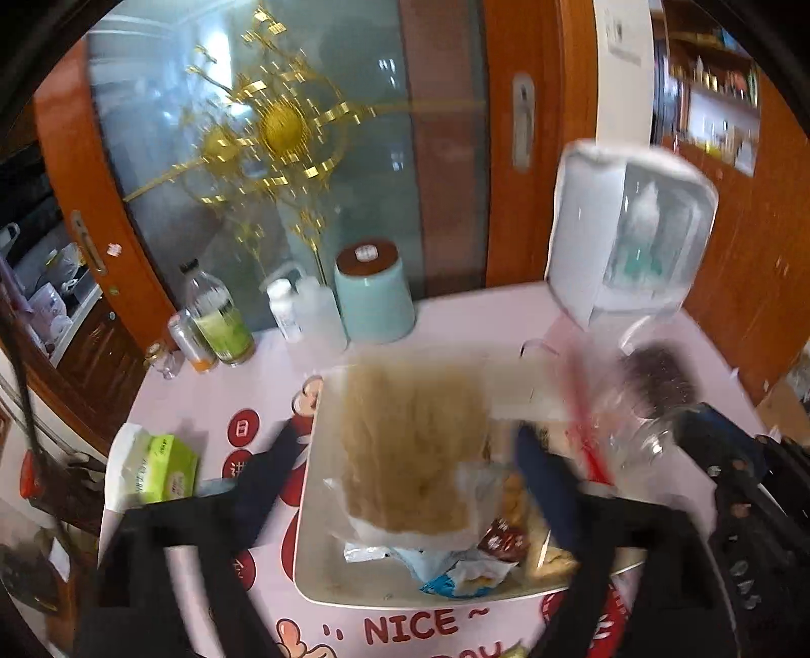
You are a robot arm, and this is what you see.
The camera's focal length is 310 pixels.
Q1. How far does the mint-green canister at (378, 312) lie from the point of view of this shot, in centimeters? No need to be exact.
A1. Maybe 44 cm.

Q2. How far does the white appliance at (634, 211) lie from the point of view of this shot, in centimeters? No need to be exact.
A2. Maybe 32 cm.

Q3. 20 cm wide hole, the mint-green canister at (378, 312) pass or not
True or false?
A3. true

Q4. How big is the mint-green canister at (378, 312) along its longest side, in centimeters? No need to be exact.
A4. 15 cm.

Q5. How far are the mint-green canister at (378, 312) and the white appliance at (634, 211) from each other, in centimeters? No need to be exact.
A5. That's roughly 40 cm.

